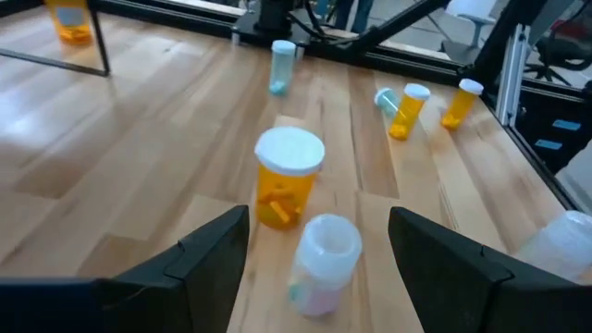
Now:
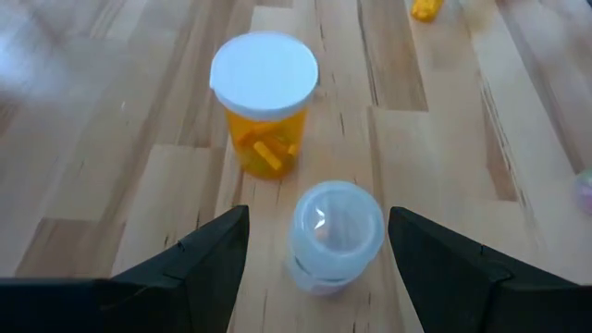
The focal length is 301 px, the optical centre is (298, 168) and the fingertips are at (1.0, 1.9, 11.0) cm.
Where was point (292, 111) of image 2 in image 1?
[306, 173]
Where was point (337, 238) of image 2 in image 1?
[331, 245]
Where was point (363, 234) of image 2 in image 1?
[349, 245]
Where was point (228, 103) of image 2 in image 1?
[266, 162]
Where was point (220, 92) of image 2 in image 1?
[261, 154]
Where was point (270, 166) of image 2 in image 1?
[281, 219]
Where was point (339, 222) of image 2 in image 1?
[333, 237]
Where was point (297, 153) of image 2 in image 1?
[301, 213]
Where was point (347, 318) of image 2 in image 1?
out of view
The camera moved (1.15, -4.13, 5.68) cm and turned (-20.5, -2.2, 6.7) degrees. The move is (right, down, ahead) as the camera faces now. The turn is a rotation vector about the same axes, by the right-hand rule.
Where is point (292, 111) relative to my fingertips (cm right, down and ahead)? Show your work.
Same point in image 1: (306, 173)
Lens distortion: small
Without the rotation = (306, 173) rotated by (20.5, 2.2, -6.7) degrees = (312, 59)
Parallax in y = 59 - 111 = -52 px
Pixels from centre = 59 - 168 = -109 px
Depth = (focal length × move down - pixels from centre × move ahead) / parallax = (301 × (-4.13) - (-109) × 5.68) / (-52) = (-1243.13 - (-619.12)) / (-52) = -624.01 / (-52) = 12.0 cm
Right of the camera = (x - centre x) × depth / focal length = (292 - 298) × 12.0 / 301 = -0.2 cm
Down from the camera = (y - centre y) × depth / focal length = (111 - 168) × 12.0 / 301 = -2.3 cm
From the fingertips = (right, down, depth) - fingertips = (-0.2, -2.3, 12.0) - (1.0, 1.9, 11.0) = (-1.2, -4.2, 1.0) cm
Would closing now pinch that exact spot? no
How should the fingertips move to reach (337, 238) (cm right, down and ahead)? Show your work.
Same point in image 1: (331, 245)
Lens distortion: small
Without the rotation = (331, 245) rotated by (20.5, 2.2, -6.7) degrees = (344, 131)
Parallax in y = 131 - 238 = -107 px
Pixels from centre = 131 - 168 = -37 px
Depth = (focal length × move down - pixels from centre × move ahead) / parallax = (301 × (-4.13) - (-37) × 5.68) / (-107) = (-1243.13 - (-210.16)) / (-107) = -1032.97 / (-107) = 9.7 cm
Right of the camera = (x - centre x) × depth / focal length = (337 - 298) × 9.7 / 301 = 1.3 cm
Down from the camera = (y - centre y) × depth / focal length = (238 - 168) × 9.7 / 301 = 2.3 cm
From the fingertips = (right, down, depth) - fingertips = (1.3, 2.3, 9.7) - (1.0, 1.9, 11.0) = (0.3, 0.4, -1.3) cm
Would closing now pinch that exact spot? yes
